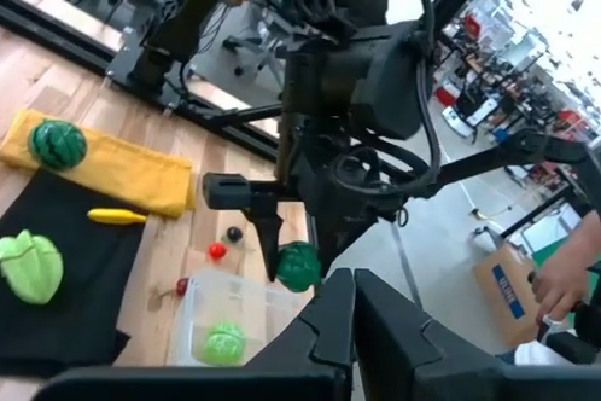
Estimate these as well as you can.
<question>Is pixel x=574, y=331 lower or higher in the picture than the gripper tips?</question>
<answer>lower</answer>
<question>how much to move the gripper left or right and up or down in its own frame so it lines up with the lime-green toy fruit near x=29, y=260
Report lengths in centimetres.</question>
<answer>29.9 left / 11.0 down</answer>
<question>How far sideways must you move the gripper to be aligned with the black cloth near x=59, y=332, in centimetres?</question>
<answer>26.9 left</answer>
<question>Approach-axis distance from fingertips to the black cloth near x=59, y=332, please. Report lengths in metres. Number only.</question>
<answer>0.221</answer>
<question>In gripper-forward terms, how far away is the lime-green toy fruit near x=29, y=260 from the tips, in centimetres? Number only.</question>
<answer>24.5</answer>
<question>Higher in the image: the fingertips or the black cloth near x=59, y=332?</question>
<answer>the fingertips</answer>
